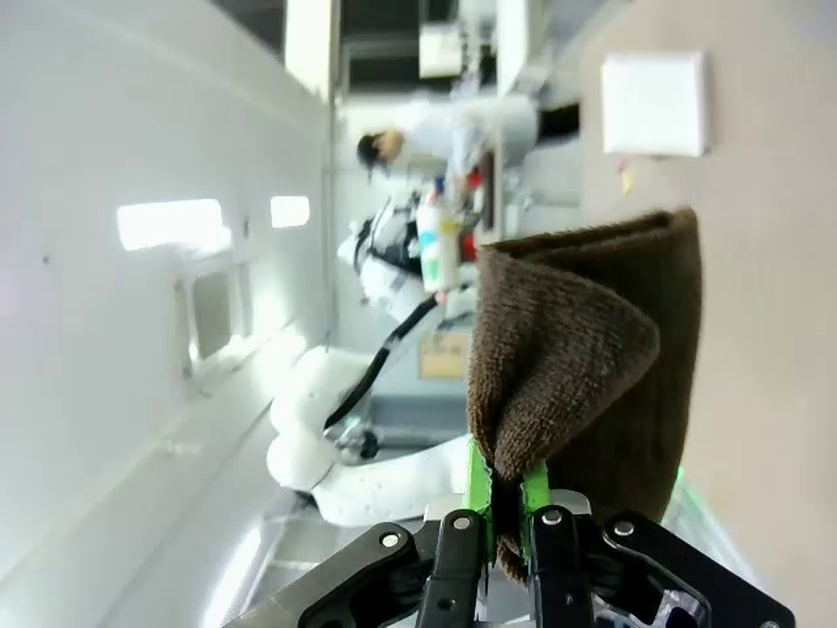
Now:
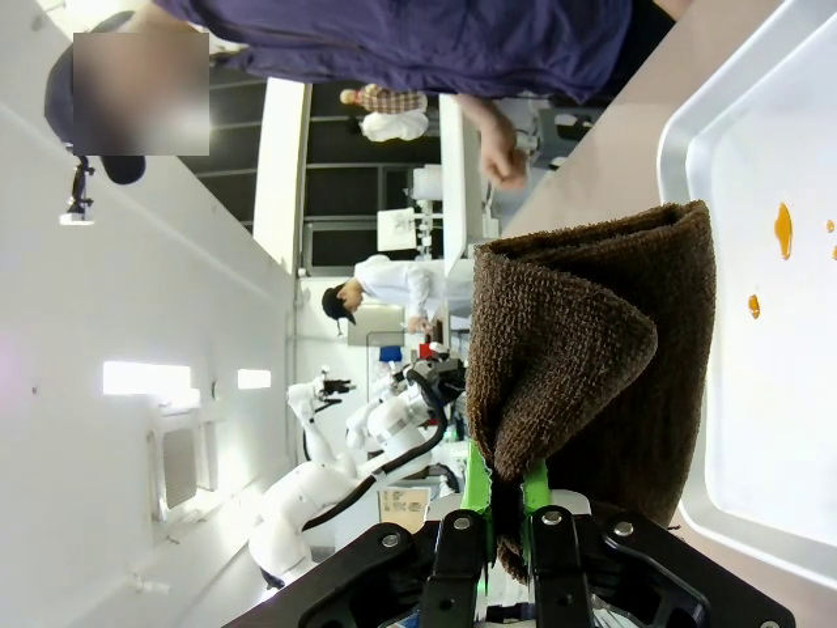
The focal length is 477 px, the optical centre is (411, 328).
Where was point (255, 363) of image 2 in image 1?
[290, 198]
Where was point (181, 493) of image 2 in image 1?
[214, 342]
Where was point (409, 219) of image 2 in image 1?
[454, 45]
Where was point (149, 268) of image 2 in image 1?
[168, 109]
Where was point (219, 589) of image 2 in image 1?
[256, 436]
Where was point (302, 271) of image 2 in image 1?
[339, 100]
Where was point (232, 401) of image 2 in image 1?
[266, 239]
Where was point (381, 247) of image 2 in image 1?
[423, 74]
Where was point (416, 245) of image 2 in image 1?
[461, 71]
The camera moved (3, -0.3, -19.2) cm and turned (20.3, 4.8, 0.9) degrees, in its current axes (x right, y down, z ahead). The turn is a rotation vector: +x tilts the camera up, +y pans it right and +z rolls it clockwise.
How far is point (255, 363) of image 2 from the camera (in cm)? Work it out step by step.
Same point in image 1: (290, 198)
Lens distortion: small
Without the rotation = (290, 198) rotated by (-20.3, -4.8, -0.9) degrees = (250, 371)
Parallax in y = 371 - 363 = 8 px, too small to triangulate
Depth by eye ≈ 439.0 cm
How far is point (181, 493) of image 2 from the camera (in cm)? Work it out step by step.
Same point in image 1: (214, 342)
Lens distortion: too large to triangulate
Depth by eye ≈ 264.0 cm
